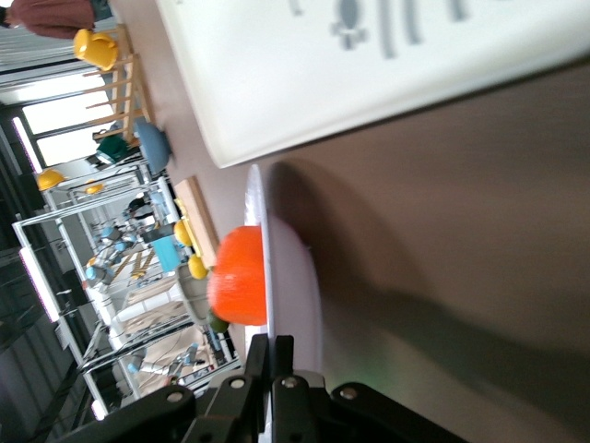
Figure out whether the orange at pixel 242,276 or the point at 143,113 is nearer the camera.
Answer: The orange at pixel 242,276
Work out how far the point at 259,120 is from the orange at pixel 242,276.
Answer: About 108 mm
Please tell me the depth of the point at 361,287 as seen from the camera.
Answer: About 205 mm
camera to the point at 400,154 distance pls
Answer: About 137 mm
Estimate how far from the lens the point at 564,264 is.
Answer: About 94 mm
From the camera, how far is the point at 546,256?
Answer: About 98 mm
